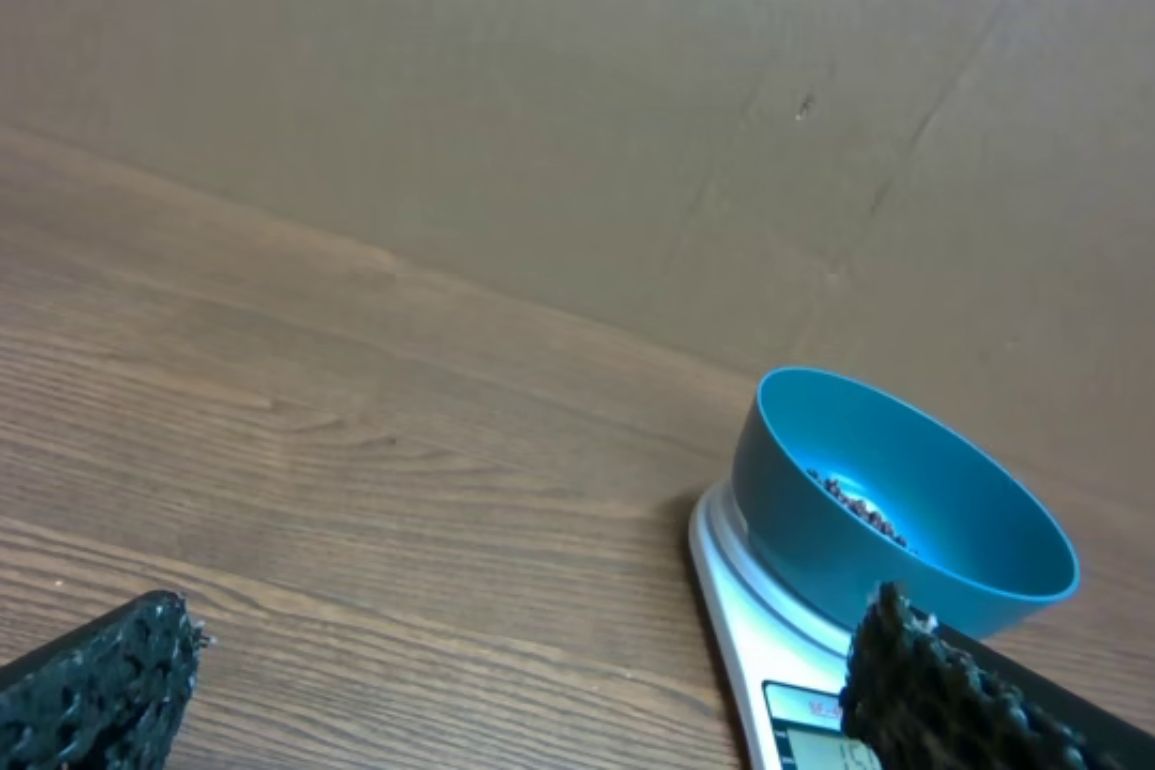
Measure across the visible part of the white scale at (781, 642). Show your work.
Actual size ≈ 5.1 cm
Opposite edges: (722, 646), (825, 617)
Apparent size = sqrt((825 - 722)^2 + (646 - 617)^2) = 107 px
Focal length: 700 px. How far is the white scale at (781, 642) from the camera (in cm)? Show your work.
Distance = focal length * actual size / apparent size = 700 * 5.1 / 107 = 33.4 cm
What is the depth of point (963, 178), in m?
0.57
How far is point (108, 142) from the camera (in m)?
0.55
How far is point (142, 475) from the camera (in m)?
0.31
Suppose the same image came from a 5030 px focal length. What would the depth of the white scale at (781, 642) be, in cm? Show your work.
Distance = focal length * actual size / apparent size = 5030 * 5.1 / 107 = 239.7 cm
